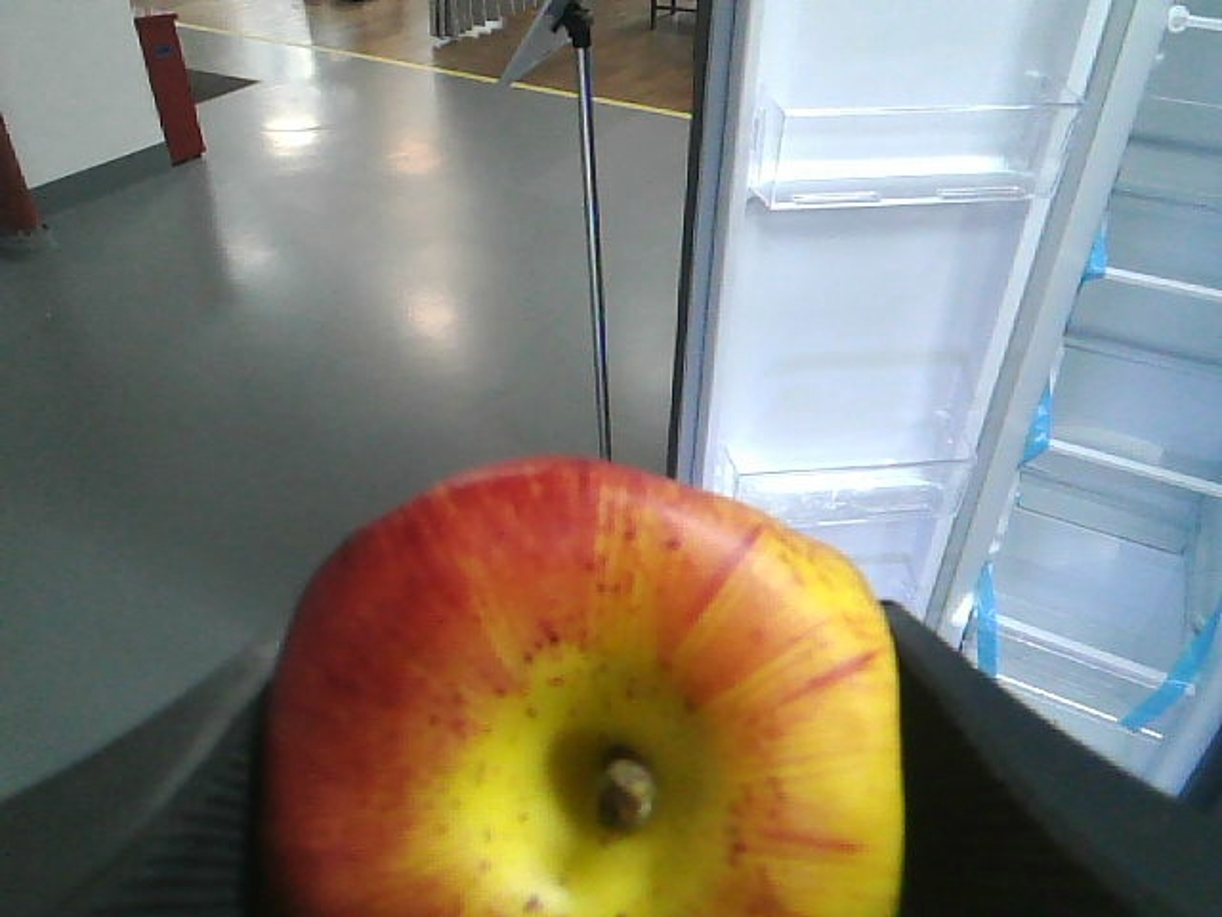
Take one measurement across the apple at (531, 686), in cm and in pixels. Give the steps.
True size ≈ 6.1 cm
Endpoints: (273, 686), (898, 686)
Size in pixels = 898 - 273 = 625 px
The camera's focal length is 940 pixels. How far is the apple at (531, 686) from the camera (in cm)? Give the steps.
Distance from the camera = focal length * true size / size in pixels = 940 * 6.1 / 625 = 9.2 cm
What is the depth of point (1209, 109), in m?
1.30
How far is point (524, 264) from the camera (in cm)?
318.4
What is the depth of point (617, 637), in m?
0.09
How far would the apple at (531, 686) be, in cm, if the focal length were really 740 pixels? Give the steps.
Distance from the camera = focal length * true size / size in pixels = 740 * 6.1 / 625 = 7.2 cm
